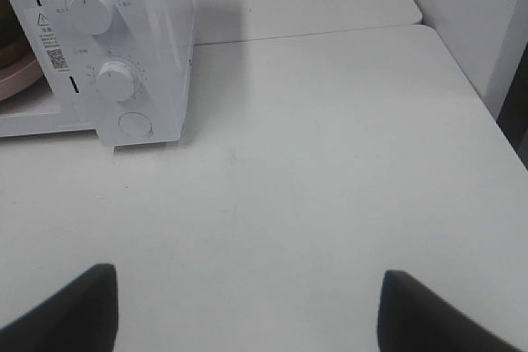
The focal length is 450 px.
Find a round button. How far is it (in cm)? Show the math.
Location: (91, 5)
Endpoints: (69, 10), (114, 10)
Size in the image = 114 - 69 = 45 px
Physical size ≈ 3.7 cm
Depth = focal length * physical size / size in the image = 450 * 3.7 / 45 = 37.0 cm
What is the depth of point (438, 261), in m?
0.411
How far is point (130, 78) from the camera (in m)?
0.444
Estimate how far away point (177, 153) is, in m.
0.536
